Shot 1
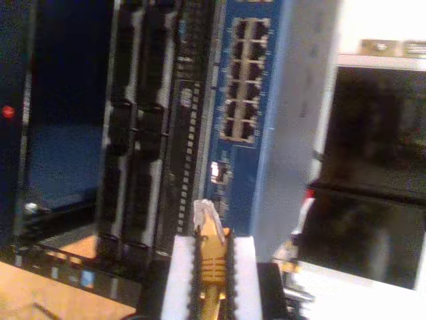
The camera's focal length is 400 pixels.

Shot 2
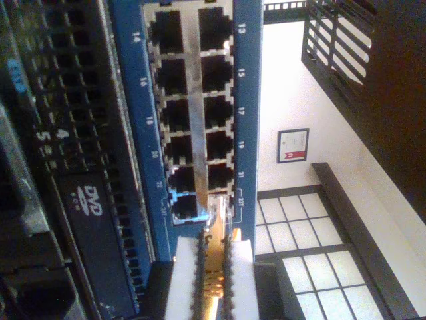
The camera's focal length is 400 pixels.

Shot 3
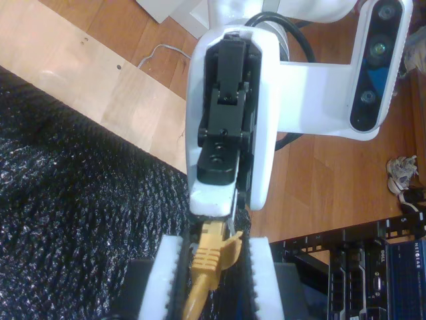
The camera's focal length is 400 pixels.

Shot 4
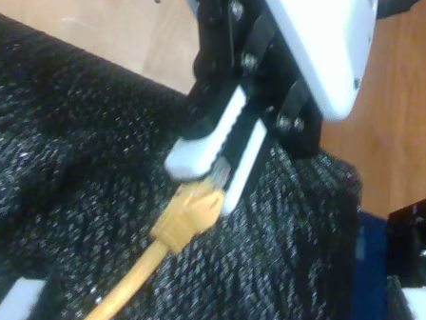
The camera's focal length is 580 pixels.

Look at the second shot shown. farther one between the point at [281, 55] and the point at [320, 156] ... The point at [320, 156].
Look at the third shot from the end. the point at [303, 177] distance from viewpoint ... 195.5in.
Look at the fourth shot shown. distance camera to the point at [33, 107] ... 19.5in.
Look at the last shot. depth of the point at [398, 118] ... 78.7in.
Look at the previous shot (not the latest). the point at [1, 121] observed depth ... 16.6in.
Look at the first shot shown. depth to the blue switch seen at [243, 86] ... 11.8in.
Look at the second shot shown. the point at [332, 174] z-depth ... 192.7in.
